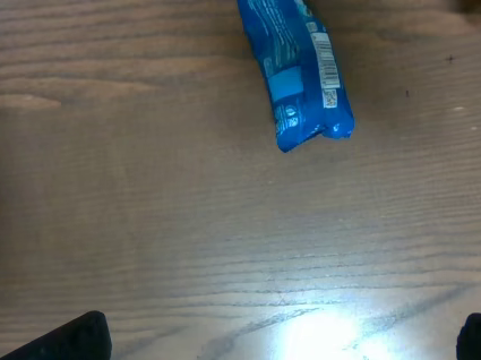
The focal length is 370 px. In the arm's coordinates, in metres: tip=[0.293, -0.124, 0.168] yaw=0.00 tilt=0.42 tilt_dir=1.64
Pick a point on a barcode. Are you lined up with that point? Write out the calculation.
Barcode: pixel (321, 44)
Spot straight below the gripper: (286, 242)
Gap right in the image ≈ 0.022 m
Gap up in the image ≈ 0.131 m
Image right, in the arm's axes = (cos(yaw), sin(yaw)) = (cos(0.00), sin(0.00)) = (1.000, 0.000)
Image up, in the arm's axes = (-sin(yaw), cos(yaw)) = (0.000, 1.000)
Move = gap right × image right + gap up × image up = 0.022 × (1.000, 0.000) + 0.131 × (0.000, 1.000) = (0.022, 0.131) m
New position = tip + move = (0.293, -0.124) + (0.022, 0.131) = (0.315, 0.007) m
Distance to move = √(0.022² + 0.131²) = 0.133 m
Lined up (within 0.02 m)? 0.133 ≥ 0.02, so no
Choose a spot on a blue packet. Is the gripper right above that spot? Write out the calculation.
Blue packet: pixel (286, 34)
Spot straight below the gripper: (286, 242)
Gap right in the image ≈ -0.001 m
Gap up in the image ≈ 0.137 m
Image right, in the arm's axes = (cos(yaw), sin(yaw)) = (cos(0.00), sin(0.00)) = (1.000, 0.000)
Image up, in the arm's axes = (-sin(yaw), cos(yaw)) = (0.000, 1.000)
Move = gap right × image right + gap up × image up = -0.001 × (1.000, 0.000) + 0.137 × (0.000, 1.000) = (-0.001, 0.137) m
New position = tip + move = (0.293, -0.124) + (-0.001, 0.137) = (0.292, 0.013) m
Distance to move = √((-0.001)² + 0.137²) = 0.137 m
Lined up (within 0.02 m)? 0.137 ≥ 0.02, so no
